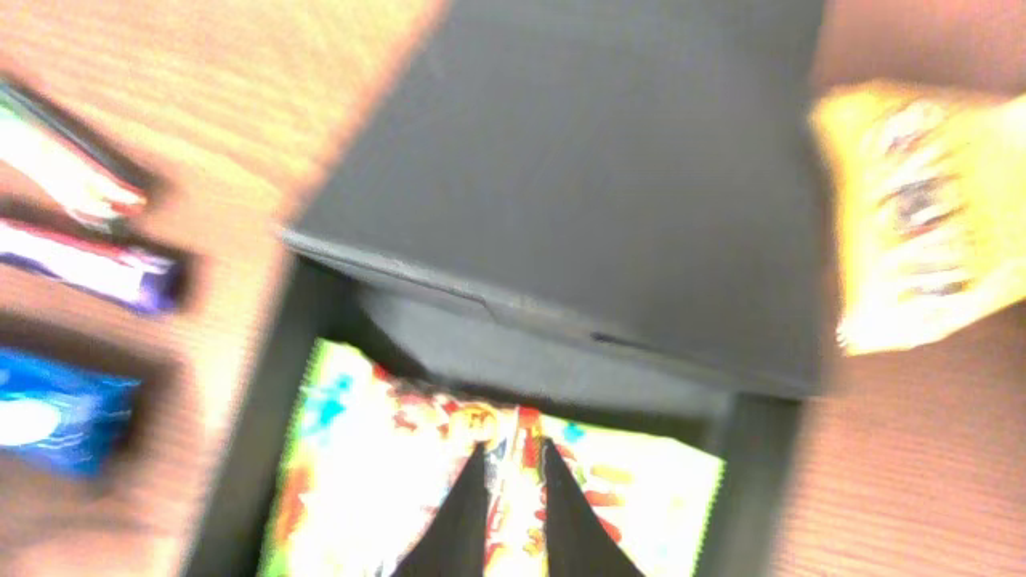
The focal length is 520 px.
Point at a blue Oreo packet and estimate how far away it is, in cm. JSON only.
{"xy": [66, 403], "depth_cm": 24.7}
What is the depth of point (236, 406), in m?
0.19
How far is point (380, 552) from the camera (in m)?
0.23
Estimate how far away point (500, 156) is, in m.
0.23
